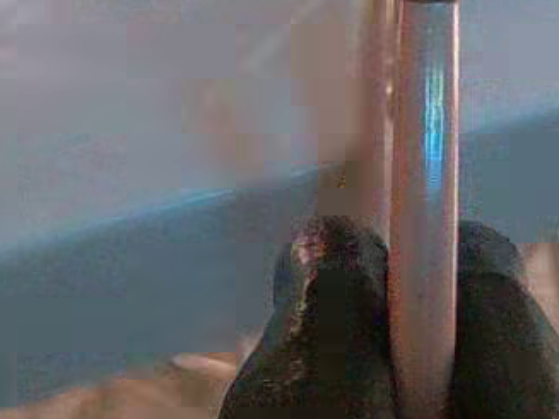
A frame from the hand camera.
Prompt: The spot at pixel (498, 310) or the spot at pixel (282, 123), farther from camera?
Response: the spot at pixel (282, 123)

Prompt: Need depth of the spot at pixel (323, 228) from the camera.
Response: ~4 inches

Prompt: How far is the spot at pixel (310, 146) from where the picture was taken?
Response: ~6 inches

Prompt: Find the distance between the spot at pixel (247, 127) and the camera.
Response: ~6 inches

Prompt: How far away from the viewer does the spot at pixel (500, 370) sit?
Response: ~2 inches

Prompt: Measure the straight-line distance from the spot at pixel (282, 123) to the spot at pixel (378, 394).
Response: ~4 inches

